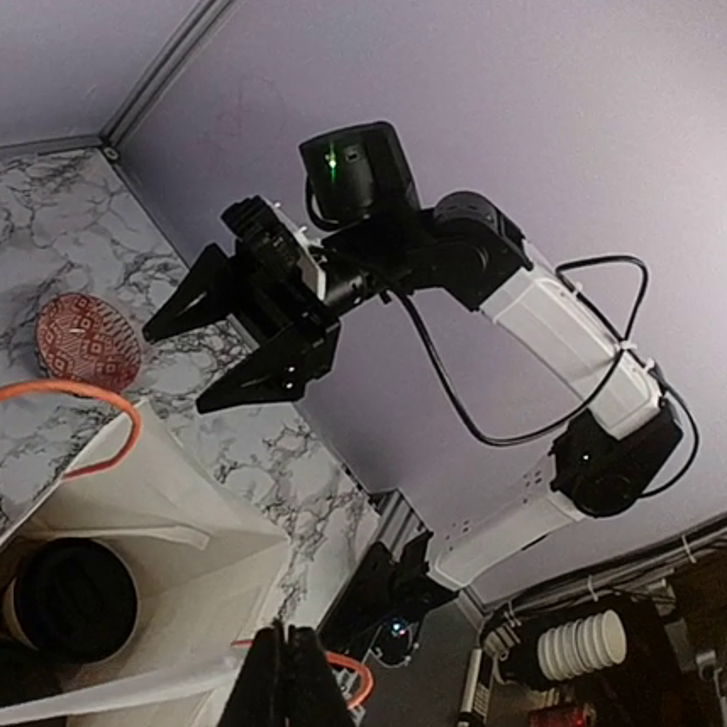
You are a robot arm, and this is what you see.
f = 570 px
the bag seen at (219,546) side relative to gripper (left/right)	left
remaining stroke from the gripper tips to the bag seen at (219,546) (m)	0.193
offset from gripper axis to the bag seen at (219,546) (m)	left 0.040 / down 0.159
